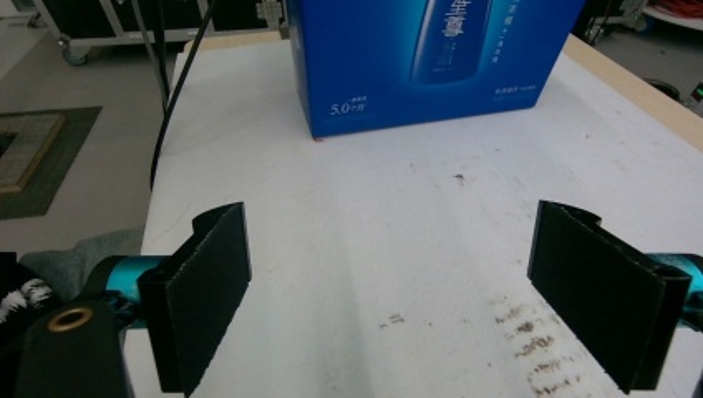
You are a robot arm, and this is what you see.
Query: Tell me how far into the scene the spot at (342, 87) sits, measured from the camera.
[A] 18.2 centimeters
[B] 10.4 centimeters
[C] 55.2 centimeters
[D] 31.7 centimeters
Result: D
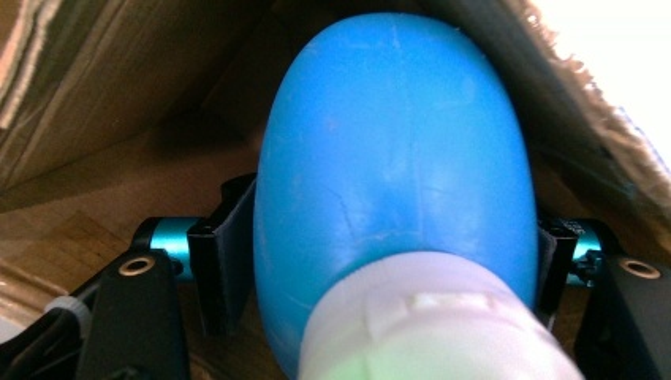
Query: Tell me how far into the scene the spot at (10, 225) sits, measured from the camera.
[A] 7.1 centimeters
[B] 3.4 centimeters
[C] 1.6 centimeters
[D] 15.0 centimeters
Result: A
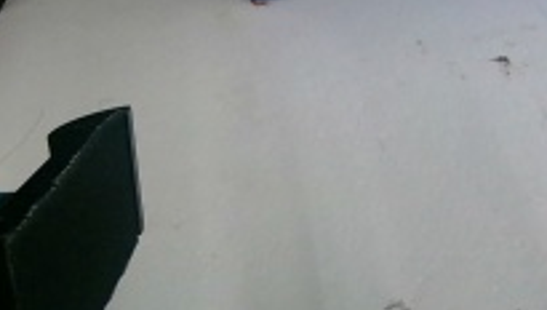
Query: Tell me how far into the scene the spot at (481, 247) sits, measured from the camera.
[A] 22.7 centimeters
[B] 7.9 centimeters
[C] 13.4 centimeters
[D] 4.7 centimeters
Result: A
